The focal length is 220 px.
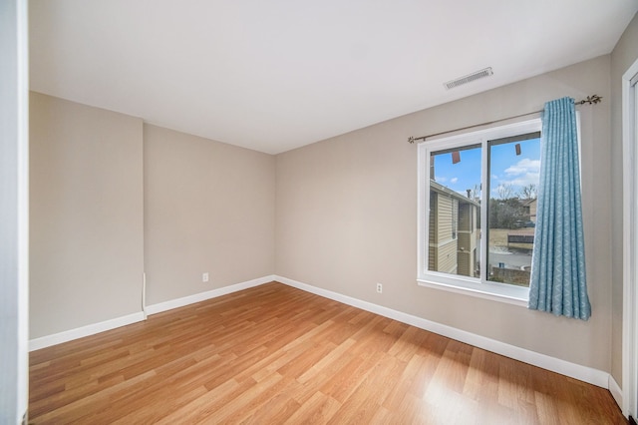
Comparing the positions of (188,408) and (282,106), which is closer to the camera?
(188,408)

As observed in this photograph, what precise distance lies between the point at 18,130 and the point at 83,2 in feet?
3.28

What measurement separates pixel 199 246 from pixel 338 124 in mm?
2808

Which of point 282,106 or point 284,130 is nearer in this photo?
point 282,106

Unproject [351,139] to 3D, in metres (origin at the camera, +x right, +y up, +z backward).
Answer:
(0.49, 1.11, -3.30)

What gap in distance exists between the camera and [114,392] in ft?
5.44

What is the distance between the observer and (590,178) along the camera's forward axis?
1.74 meters

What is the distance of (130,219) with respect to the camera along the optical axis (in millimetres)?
2734

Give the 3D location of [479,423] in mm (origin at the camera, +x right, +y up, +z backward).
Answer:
(1055, -1382, -1431)

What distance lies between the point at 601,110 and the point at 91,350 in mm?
4982

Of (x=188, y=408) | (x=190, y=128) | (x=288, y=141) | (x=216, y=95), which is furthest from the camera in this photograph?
(x=288, y=141)

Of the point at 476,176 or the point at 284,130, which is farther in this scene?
the point at 284,130

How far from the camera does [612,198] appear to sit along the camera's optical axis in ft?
5.39

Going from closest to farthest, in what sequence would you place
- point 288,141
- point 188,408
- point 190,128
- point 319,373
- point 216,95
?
point 188,408, point 319,373, point 216,95, point 190,128, point 288,141

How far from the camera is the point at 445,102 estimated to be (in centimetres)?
245

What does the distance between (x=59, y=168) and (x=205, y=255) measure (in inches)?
75.0

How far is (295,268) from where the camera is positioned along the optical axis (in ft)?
13.4

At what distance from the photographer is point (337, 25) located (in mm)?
1456

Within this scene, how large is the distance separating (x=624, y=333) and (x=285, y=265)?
3914mm

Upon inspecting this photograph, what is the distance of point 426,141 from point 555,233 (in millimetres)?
1458

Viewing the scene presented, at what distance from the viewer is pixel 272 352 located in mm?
2152

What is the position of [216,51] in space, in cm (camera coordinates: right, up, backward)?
(-79, 124, -169)

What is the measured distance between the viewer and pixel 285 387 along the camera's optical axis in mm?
1710
